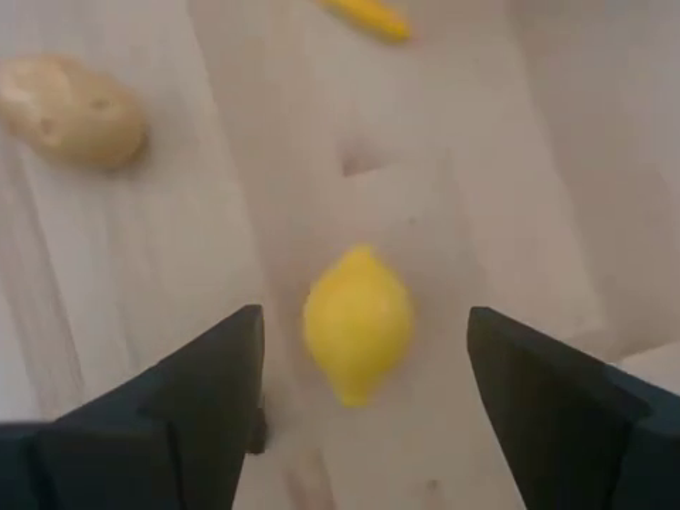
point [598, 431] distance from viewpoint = 67 millimeters
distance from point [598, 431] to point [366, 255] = 123 millimeters
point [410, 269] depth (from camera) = 208 millimeters
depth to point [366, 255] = 184 millimeters
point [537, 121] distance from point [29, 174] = 238 millimeters
